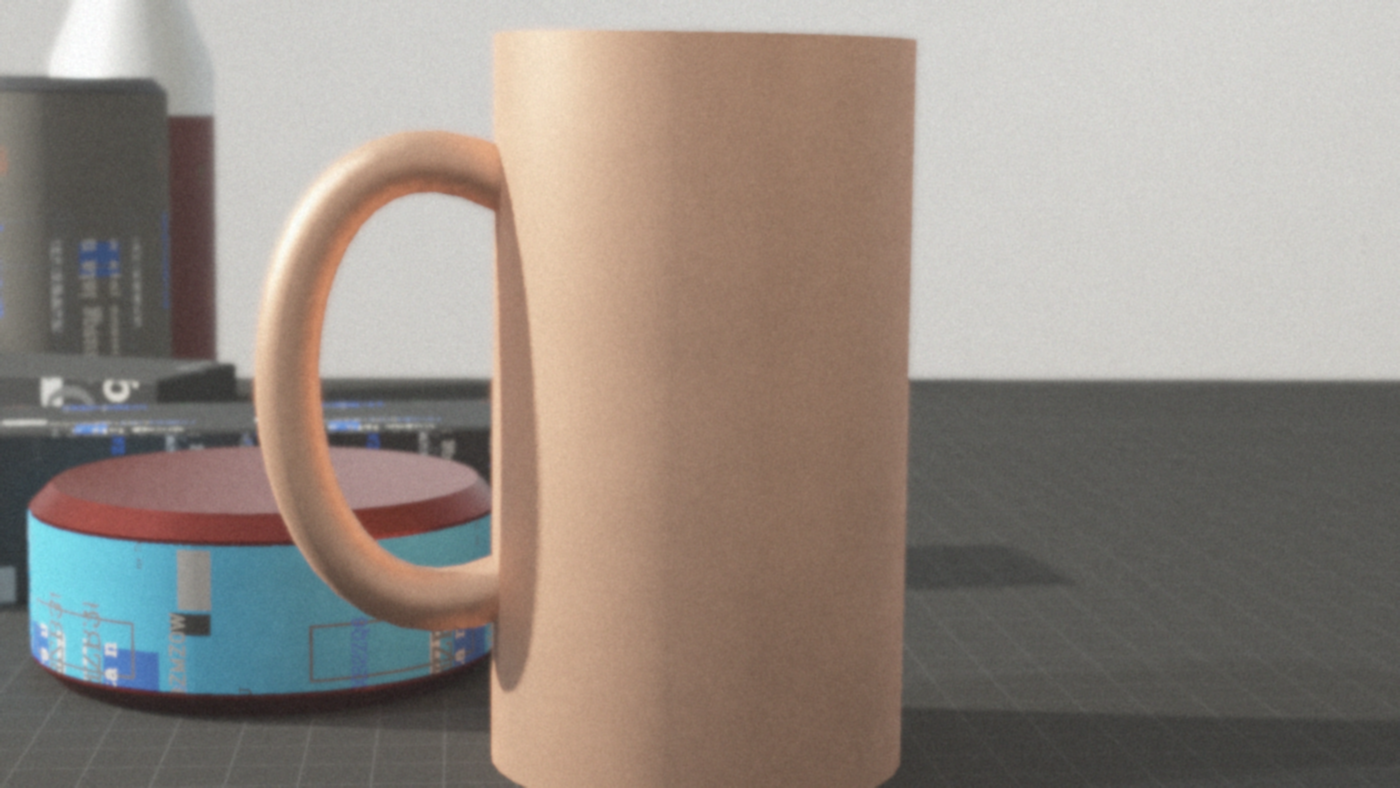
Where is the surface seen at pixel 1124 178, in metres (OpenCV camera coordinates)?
(0.494, -0.251, 2.724)

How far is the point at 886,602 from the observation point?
360 millimetres

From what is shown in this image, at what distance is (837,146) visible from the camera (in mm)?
341

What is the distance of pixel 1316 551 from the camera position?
561 mm

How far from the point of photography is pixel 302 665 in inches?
15.53

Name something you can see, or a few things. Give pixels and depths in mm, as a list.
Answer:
- mug [656, 403]: 340 mm

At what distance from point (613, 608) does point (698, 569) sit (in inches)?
0.56

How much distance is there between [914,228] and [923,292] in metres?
0.078

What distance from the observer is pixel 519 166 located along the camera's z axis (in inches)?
13.77

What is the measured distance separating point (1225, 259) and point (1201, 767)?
2.382 meters

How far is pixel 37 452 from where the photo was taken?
47.9 cm

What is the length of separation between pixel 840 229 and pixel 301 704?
129mm

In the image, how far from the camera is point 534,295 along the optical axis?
1.144ft

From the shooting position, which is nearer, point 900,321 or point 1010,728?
point 900,321

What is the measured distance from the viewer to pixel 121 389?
1.859 ft

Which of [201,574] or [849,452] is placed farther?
[201,574]

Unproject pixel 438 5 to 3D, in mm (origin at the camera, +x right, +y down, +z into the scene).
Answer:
(-340, -506, 3045)

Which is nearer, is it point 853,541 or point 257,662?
point 853,541
